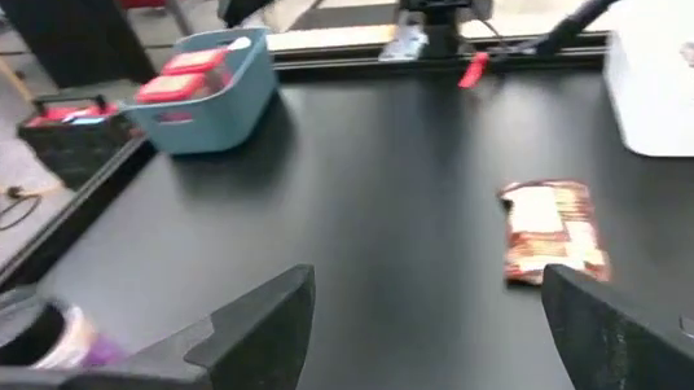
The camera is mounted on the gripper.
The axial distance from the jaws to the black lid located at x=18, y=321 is 8.8 centimeters.
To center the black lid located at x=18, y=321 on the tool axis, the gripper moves 20.7 centimeters to the left and 7.6 centimeters down.
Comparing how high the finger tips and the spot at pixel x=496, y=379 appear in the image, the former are higher.
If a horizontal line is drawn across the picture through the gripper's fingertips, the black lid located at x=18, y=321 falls below it.
